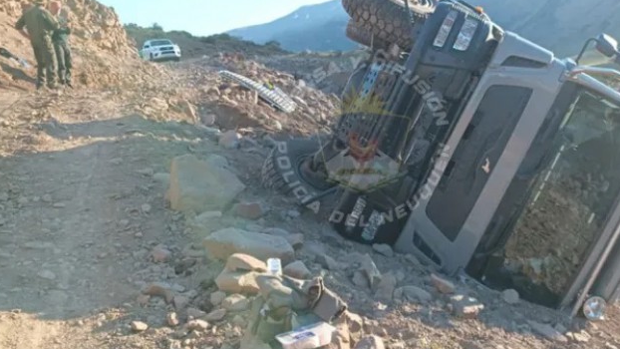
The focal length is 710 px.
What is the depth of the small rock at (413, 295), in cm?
434.4
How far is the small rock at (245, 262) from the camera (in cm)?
366.6
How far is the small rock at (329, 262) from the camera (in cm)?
439.5
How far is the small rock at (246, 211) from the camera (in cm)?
495.7
